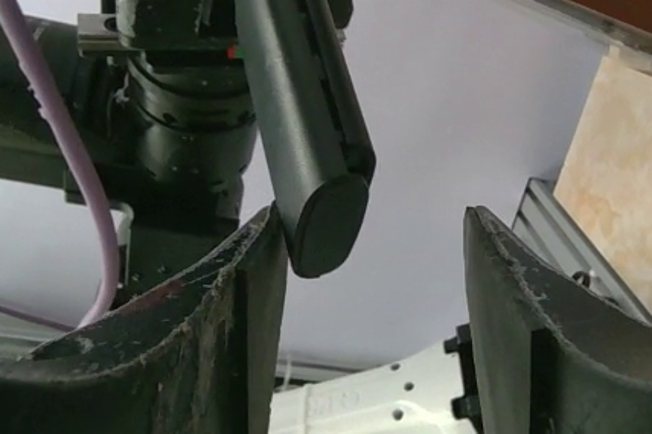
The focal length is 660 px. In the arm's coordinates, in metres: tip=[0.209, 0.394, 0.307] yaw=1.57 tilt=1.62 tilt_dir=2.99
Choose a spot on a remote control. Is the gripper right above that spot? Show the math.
Remote control: at (302, 95)
Spot straight below the gripper: right of the picture
Offset right in the picture: about 0.034 m (measured in the arm's xy plane; from this camera angle, the point appears left of the landing spot)
Offset up in the picture: about -0.006 m
Picture right, in the arm's axes = (cos(yaw), sin(yaw)) = (cos(1.57), sin(1.57)) = (0.001, 1.000)
Picture up, in the arm's axes = (-sin(yaw), cos(yaw)) = (-1.000, 0.001)
Move = offset right * picture right + offset up * picture up = 0.034 * (0.001, 1.000) + (-0.006) * (-1.000, 0.001) = (0.006, 0.034) m
Target = tip + move = (0.209, 0.394) + (0.006, 0.034) = (0.215, 0.428) m
Distance to move = sqrt(0.006^2 + 0.034^2) = 0.035 m
Lined up (within 0.02 m)? 0.035 >= 0.02, so no
